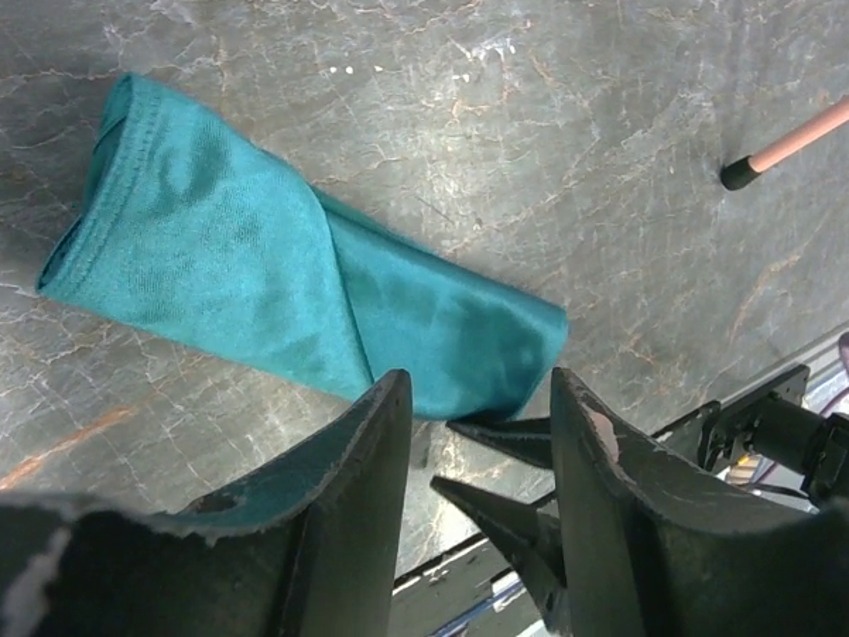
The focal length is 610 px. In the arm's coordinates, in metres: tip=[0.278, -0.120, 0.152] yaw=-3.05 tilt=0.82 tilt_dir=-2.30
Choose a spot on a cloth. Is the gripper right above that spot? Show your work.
Cloth: pixel (212, 254)
Going straight down, the gripper lands at: (286, 260)
Offset right in the image ~ -0.028 m
Offset up in the image ~ 0.008 m
Image right, in the arm's axes = (cos(yaw), sin(yaw)) = (cos(-3.05), sin(-3.05)) = (-0.996, -0.091)
Image up, in the arm's axes = (-sin(yaw), cos(yaw)) = (0.091, -0.996)
Move = offset right * image right + offset up * image up = -0.028 * (-0.996, -0.091) + 0.008 * (0.091, -0.996) = (0.029, -0.005) m
Goal = tip + move = (0.278, -0.120) + (0.029, -0.005) = (0.307, -0.125) m
Distance to move = sqrt(0.029**2 + (-0.005)**2) = 0.029 m
Lined up (within 0.02 m)? 0.029 >= 0.02, so no
